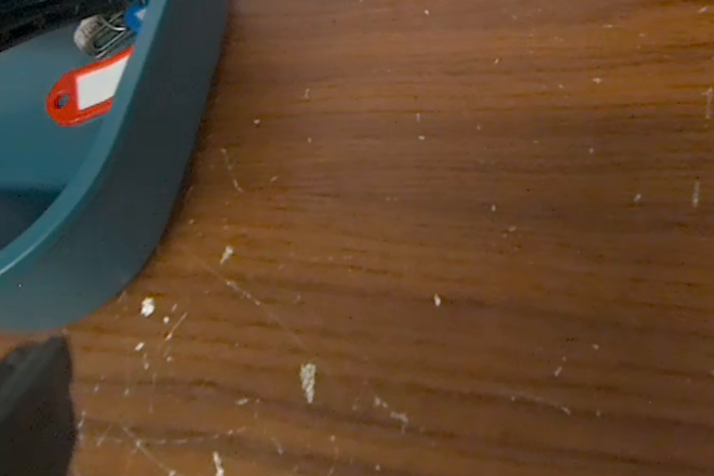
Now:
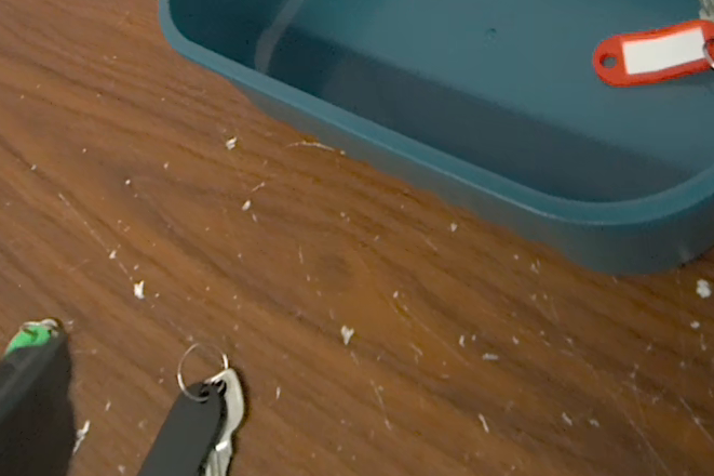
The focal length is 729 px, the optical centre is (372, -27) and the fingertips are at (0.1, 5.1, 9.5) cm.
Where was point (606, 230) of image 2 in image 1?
out of view
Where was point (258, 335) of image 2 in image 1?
out of view
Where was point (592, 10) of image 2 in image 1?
[45, 54]
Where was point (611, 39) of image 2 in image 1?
[65, 78]
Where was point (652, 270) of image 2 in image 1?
[97, 307]
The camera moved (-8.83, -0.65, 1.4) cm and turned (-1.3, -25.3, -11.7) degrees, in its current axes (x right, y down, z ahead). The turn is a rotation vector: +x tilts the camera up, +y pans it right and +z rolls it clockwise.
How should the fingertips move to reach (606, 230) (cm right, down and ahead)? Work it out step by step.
In image 1: out of view, so can't triangulate
Depth by eye ≈ 19.6 cm
Right of the camera ≈ 6.3 cm
Down from the camera ≈ 6.5 cm
Offset = (right, down, depth) - fingertips = (6.3, 6.5, 19.6) - (0.1, 5.1, 9.5) = (6.2, 1.4, 10.1) cm
Between the fingers? no
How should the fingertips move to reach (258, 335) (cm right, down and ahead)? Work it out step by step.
In image 1: out of view, so can't triangulate
Depth by eye ≈ 27.7 cm
Right of the camera ≈ -4.4 cm
Down from the camera ≈ 12.9 cm
Offset = (right, down, depth) - fingertips = (-4.4, 12.9, 27.7) - (0.1, 5.1, 9.5) = (-4.5, 7.8, 18.2) cm
Between the fingers? no
